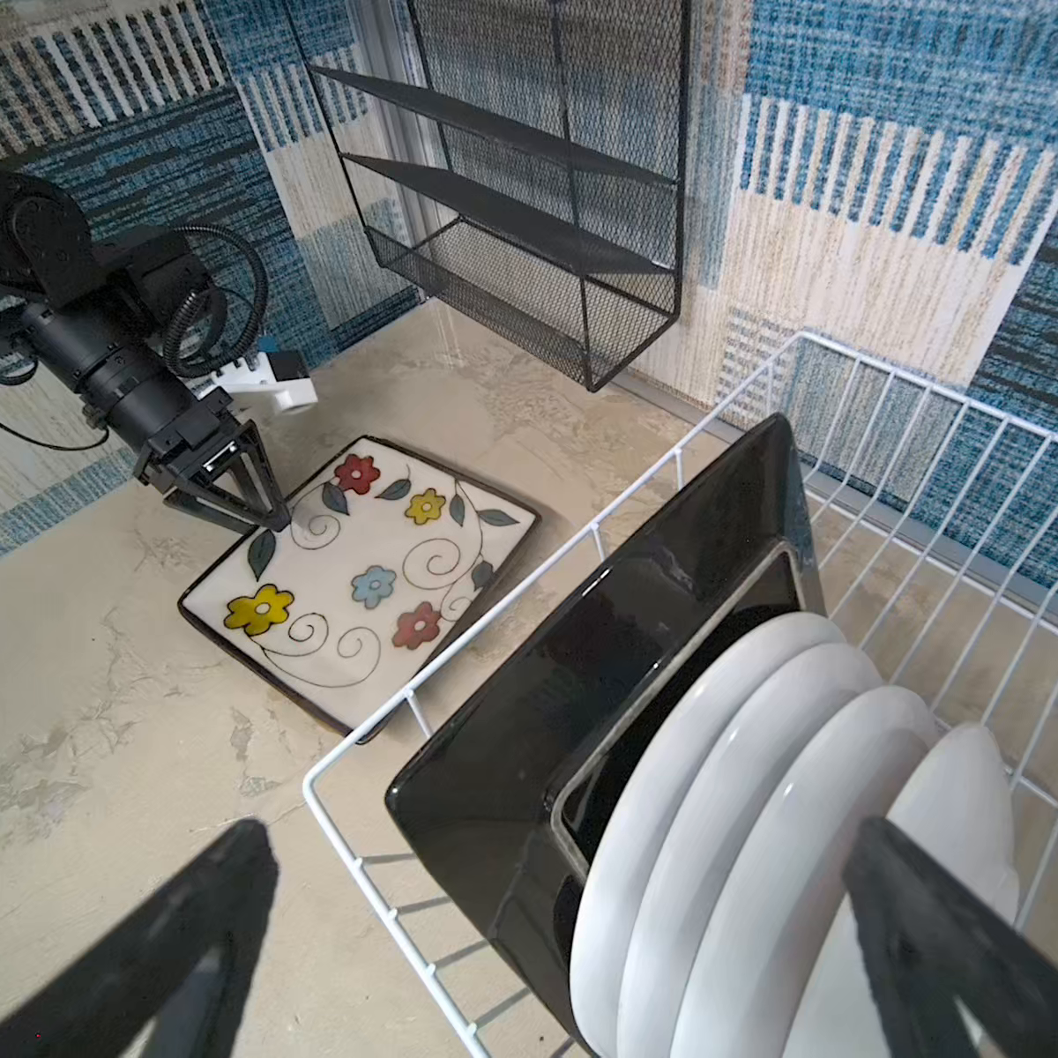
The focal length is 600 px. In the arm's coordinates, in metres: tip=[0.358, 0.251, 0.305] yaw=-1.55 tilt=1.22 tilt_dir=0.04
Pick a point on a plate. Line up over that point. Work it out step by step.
Plate: at (633, 839)
Where the gripper would land: (585, 999)
Gap right in the picture ≈ 0.019 m
Gap up in the picture ≈ 0.036 m
Picture right, in the arm's axes = (cos(yaw), sin(yaw)) = (cos(-1.55), sin(-1.55)) = (0.021, -1.000)
Picture up, in the arm's axes = (-sin(yaw), cos(yaw)) = (1.000, 0.021)
Move = gap right · picture right + gap up · picture up = 0.019 · (0.021, -1.000) + 0.036 · (1.000, 0.021) = (0.036, -0.018) m
Goal = tip + move = (0.358, 0.251) + (0.036, -0.018) = (0.394, 0.233) m
Distance to move = √(0.036² + (-0.018)²) = 0.040 m
Lined up before the move (within 0.02 m)? 0.040 ≥ 0.02, so no
